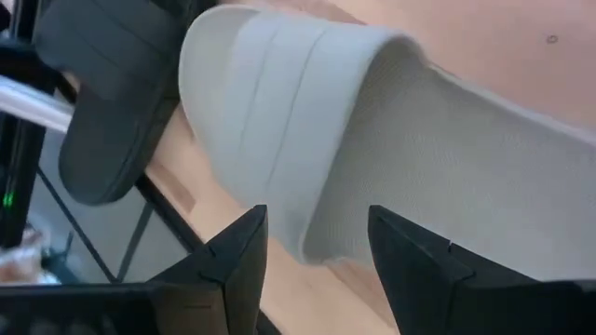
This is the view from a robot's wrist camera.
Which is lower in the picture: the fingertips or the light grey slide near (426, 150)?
The fingertips are lower in the picture.
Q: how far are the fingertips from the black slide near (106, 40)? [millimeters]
Close to 205 millimeters.
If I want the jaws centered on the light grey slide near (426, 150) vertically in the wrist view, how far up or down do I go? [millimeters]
Shift 11 millimeters up to line up.
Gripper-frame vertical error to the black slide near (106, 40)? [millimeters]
The gripper should go 64 millimeters up.
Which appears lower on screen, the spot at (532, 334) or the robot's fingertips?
In the photo, the spot at (532, 334) appears lower than the robot's fingertips.
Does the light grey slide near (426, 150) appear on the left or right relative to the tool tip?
For the light grey slide near (426, 150), it's right.
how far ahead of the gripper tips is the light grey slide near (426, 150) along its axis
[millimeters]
Estimated 44 millimeters.
